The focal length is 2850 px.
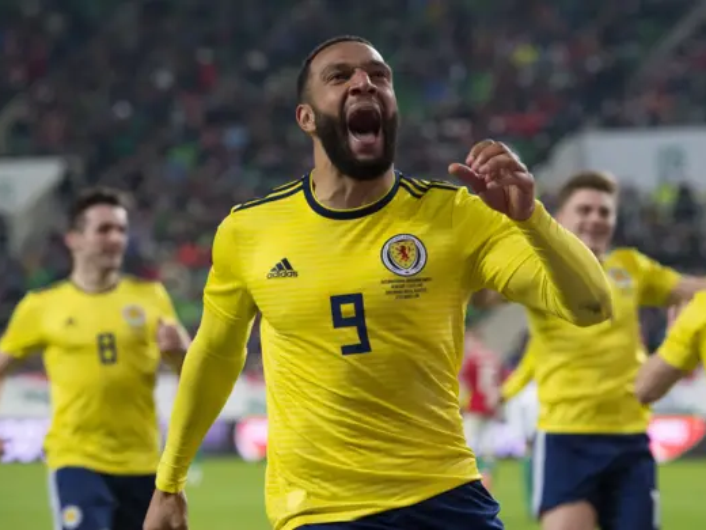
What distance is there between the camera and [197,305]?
47200mm

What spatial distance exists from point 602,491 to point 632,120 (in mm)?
39087

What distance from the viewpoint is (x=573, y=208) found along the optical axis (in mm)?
15541

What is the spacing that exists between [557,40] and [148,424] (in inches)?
1719

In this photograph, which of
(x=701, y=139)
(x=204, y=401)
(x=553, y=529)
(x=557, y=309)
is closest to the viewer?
(x=557, y=309)

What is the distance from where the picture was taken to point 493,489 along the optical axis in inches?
1244

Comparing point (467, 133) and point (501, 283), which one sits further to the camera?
point (467, 133)

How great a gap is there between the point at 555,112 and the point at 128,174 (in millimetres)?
8327

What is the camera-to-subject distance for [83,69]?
202 ft

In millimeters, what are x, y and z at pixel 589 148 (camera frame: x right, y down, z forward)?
(4253, -2084, 51199)

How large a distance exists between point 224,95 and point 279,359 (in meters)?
50.3

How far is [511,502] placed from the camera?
98.3ft

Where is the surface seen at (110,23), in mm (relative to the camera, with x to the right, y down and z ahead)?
(-5383, -5353, 63401)

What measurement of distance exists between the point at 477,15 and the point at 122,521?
4664 centimetres

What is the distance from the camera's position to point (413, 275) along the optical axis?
8452 millimetres

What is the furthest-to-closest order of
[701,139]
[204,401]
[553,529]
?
1. [701,139]
2. [553,529]
3. [204,401]

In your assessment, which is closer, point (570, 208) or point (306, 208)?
point (306, 208)

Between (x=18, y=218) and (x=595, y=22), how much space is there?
1302cm

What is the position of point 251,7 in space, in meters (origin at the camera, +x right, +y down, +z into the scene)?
(-2.22, -5.64, 62.51)

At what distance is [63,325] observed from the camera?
52.1ft

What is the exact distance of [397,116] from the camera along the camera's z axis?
851 centimetres

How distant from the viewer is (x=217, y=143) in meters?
57.1
